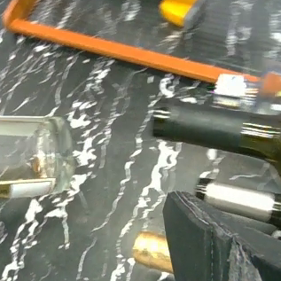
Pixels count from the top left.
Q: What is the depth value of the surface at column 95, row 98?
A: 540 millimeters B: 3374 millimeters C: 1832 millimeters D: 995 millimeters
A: A: 540 millimeters
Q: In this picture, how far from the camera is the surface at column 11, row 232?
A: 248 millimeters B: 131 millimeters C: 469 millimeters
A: C: 469 millimeters
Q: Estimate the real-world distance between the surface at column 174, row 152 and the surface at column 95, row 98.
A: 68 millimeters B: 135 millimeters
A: B: 135 millimeters
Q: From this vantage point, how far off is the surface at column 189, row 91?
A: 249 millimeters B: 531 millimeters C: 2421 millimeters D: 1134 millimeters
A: B: 531 millimeters
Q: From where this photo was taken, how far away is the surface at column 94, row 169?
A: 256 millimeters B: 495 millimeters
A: B: 495 millimeters
